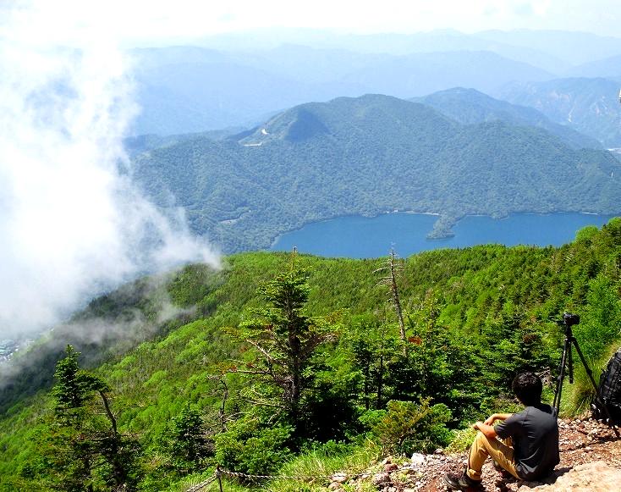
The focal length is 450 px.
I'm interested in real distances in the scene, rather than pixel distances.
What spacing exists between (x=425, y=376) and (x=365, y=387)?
7.48 ft

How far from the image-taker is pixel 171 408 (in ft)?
151

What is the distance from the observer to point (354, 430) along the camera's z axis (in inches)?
517

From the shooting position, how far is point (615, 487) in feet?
18.2

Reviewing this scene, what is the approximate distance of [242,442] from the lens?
12359mm

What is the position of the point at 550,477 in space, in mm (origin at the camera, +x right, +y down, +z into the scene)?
(3190, 3072, 6039)

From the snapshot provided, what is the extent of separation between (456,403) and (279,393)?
18.4 ft

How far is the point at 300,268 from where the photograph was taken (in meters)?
14.2

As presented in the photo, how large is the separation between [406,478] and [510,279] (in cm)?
3003

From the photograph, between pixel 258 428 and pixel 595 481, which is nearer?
pixel 595 481

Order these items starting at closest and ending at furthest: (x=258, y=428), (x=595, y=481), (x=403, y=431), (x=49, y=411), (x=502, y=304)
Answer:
1. (x=595, y=481)
2. (x=403, y=431)
3. (x=258, y=428)
4. (x=502, y=304)
5. (x=49, y=411)

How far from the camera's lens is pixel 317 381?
1505 centimetres

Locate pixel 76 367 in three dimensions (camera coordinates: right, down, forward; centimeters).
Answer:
(-905, 468, 1756)

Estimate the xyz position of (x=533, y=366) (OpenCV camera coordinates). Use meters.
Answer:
(6.70, 3.61, 13.64)

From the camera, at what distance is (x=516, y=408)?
1159 cm

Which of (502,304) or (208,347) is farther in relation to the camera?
(208,347)

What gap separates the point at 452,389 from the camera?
13609 mm

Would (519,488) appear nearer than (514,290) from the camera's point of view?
Yes

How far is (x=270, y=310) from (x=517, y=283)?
2354cm

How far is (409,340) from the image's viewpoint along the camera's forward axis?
1552cm

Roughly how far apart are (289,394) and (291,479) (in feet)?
18.2

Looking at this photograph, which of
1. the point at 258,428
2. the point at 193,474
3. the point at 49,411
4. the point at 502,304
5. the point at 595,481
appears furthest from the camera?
the point at 49,411

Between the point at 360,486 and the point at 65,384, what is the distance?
45.7 ft
